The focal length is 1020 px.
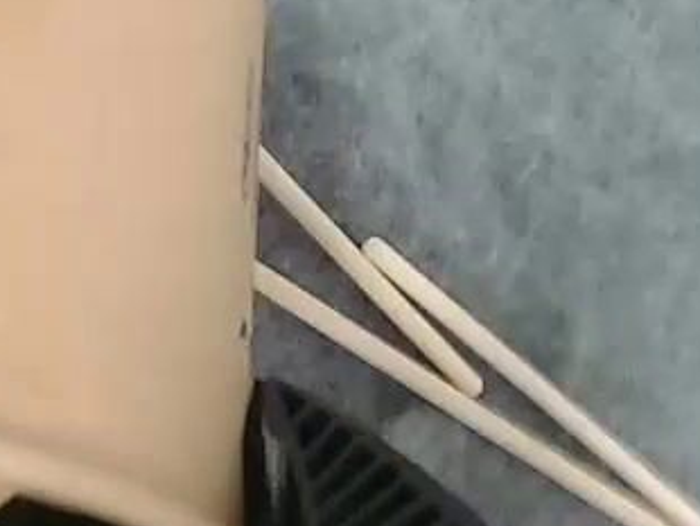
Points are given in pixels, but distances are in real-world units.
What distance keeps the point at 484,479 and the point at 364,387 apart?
0.125 feet

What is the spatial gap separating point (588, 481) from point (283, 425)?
0.513 ft

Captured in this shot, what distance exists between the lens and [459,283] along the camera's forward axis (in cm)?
25.1

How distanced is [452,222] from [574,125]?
0.146 feet

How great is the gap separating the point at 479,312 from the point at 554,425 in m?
0.034

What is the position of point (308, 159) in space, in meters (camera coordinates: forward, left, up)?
(0.238, 0.010, 0.024)

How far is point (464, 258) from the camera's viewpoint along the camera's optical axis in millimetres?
252

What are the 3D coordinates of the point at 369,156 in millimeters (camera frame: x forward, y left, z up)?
(244, -5, 25)

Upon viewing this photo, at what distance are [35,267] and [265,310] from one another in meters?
0.135

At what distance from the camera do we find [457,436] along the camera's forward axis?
0.811 feet

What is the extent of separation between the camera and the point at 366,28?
24.6 centimetres

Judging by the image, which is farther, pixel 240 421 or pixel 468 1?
pixel 468 1

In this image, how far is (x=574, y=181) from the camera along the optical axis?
266mm

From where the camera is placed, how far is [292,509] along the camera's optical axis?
0.360 feet

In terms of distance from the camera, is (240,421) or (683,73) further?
(683,73)

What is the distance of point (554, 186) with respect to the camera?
26.4 centimetres

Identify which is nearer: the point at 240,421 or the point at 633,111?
the point at 240,421

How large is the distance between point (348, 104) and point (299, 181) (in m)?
0.023

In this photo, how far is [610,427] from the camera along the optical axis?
265mm

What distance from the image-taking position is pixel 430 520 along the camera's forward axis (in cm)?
10.4

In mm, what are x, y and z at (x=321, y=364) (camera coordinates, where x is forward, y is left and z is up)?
(235, 7, -23)
